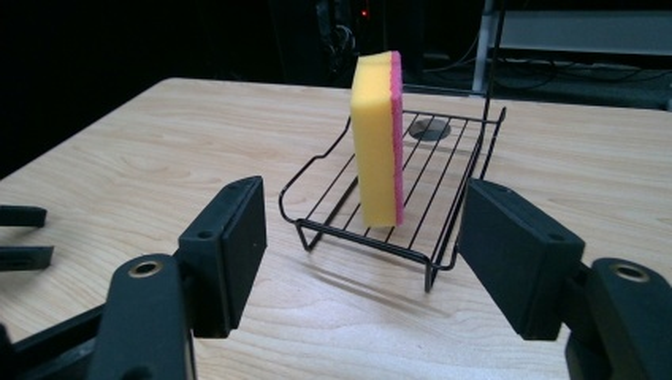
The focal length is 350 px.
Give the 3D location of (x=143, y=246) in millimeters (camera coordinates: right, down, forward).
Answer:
(-194, 57, 346)

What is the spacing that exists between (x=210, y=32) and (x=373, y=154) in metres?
1.394

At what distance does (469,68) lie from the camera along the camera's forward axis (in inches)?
69.87

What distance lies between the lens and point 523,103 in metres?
0.422

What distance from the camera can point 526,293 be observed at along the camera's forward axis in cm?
7.3

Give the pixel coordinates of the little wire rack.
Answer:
[442,233]

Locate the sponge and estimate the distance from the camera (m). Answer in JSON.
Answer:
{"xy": [378, 138], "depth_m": 0.210}

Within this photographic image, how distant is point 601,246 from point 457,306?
0.125 m

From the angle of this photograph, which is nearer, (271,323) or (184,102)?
(271,323)

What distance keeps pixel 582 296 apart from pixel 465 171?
29.7 cm

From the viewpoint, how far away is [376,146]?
21.4cm

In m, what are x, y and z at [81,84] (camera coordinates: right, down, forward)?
(-0.716, -0.297, 0.964)

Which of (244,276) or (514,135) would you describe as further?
(514,135)

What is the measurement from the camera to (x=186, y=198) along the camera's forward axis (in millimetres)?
392

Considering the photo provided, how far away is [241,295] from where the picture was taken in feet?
0.257

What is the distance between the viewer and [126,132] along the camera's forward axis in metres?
0.547

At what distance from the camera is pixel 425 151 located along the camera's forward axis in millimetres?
383

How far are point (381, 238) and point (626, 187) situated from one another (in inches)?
8.69

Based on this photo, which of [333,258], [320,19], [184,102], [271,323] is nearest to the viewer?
[271,323]
